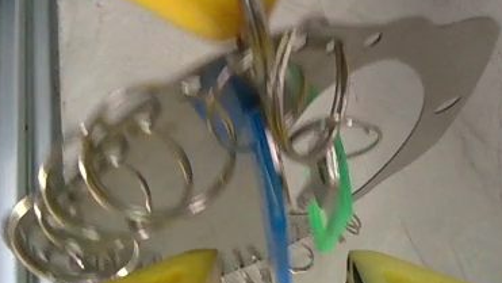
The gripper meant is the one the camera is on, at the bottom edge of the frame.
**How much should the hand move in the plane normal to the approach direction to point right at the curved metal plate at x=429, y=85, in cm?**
right 8.1 cm, down 5.9 cm

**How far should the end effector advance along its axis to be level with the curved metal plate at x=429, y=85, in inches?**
7.5 in

